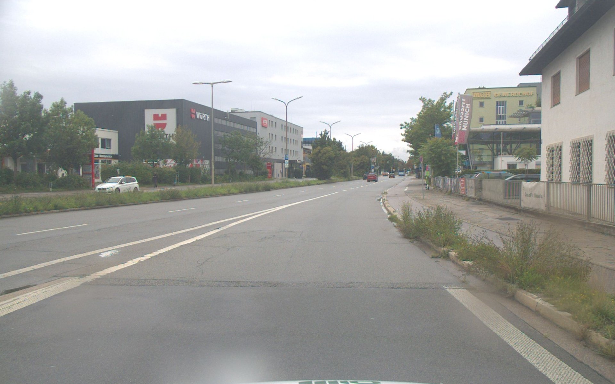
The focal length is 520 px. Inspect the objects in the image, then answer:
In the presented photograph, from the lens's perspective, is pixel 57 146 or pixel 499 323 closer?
pixel 499 323

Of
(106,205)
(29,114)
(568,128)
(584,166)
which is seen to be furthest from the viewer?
(29,114)

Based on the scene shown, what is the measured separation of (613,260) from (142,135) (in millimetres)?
63916

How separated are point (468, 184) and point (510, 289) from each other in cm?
2398

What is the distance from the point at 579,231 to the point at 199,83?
33.0 m

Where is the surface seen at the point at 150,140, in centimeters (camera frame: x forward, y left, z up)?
(6684, 2093, 597)

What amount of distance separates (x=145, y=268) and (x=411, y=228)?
8.22 m

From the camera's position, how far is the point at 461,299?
6.87 metres

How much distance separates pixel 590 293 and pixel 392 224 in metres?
11.8

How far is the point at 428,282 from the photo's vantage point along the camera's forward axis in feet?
26.3

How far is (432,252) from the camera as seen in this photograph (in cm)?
1118

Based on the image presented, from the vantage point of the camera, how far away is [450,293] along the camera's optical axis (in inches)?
285

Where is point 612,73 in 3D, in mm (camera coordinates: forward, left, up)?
(16352, -9477, 3469)

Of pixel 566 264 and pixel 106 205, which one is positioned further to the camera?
pixel 106 205

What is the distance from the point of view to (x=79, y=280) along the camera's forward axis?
306 inches

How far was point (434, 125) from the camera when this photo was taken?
2448 inches

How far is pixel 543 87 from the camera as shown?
2582 centimetres

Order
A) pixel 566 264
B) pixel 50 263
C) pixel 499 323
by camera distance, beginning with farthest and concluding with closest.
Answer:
pixel 50 263 > pixel 566 264 > pixel 499 323

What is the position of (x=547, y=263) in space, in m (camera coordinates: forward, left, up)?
(7.77, -3.53, -1.07)

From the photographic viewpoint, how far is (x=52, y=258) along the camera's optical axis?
985cm

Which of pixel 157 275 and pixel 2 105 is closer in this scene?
pixel 157 275

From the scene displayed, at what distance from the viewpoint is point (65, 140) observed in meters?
47.3

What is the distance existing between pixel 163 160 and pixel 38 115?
2420cm
